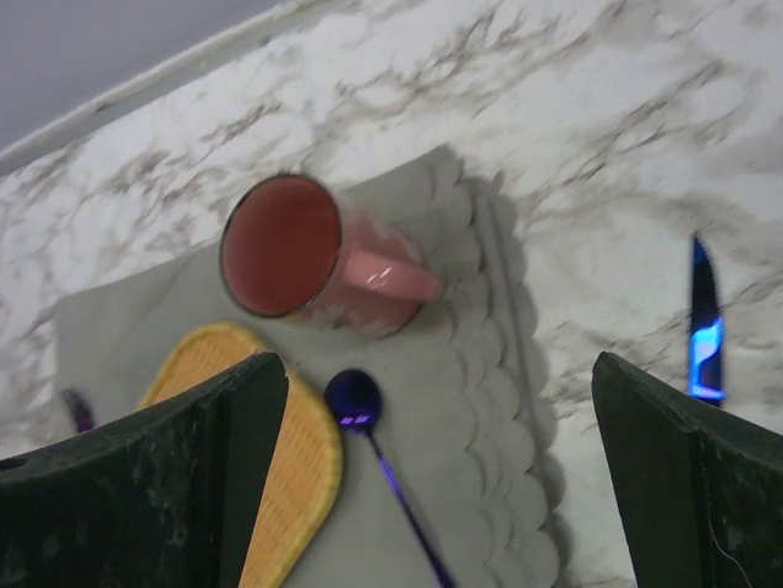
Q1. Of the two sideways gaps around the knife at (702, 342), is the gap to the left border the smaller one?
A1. No.

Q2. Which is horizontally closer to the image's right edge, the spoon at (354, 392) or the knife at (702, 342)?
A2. The knife.

